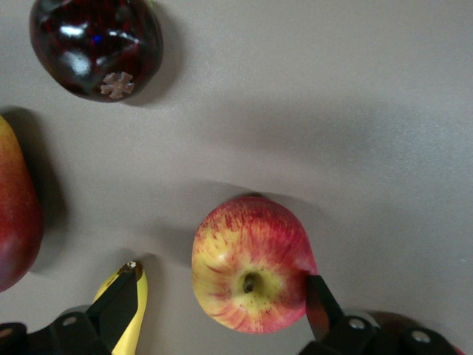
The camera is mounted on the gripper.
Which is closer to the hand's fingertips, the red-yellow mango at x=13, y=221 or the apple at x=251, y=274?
apple
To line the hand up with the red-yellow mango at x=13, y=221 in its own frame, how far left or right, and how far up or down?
12.2 cm left, 3.8 cm up
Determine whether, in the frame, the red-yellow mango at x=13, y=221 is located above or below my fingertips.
above
